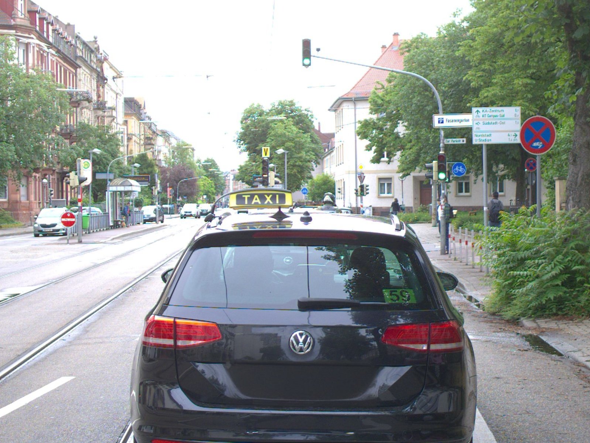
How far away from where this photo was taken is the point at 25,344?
45.5 feet

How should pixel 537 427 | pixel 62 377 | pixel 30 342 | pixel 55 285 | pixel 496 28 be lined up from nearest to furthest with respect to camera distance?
1. pixel 537 427
2. pixel 62 377
3. pixel 30 342
4. pixel 55 285
5. pixel 496 28

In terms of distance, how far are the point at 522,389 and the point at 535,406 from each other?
0.94 m

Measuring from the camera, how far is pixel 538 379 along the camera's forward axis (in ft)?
37.6

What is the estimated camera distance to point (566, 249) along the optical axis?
17.4 meters

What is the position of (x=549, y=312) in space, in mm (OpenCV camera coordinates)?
(3431, 1213, 16963)

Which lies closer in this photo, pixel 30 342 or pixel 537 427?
pixel 537 427

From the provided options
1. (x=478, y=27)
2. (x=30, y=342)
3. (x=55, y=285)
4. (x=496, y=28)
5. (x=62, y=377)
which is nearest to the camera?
(x=62, y=377)

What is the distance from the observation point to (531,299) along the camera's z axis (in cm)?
1748

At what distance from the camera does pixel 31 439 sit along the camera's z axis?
8227mm

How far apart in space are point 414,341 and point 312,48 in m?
32.5

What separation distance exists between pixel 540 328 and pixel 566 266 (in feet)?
4.18

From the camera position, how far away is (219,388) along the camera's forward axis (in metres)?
5.77

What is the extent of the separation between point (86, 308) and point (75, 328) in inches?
117

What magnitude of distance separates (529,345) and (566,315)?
219 cm

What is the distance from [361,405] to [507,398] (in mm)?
4854

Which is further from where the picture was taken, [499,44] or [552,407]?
[499,44]

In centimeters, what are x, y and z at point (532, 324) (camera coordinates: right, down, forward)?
(315, 136, 1673)

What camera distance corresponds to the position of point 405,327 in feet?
19.2

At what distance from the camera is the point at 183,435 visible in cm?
575

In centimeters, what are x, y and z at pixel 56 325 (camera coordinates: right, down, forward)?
(-300, 130, 1591)

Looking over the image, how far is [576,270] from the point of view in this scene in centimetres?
1755
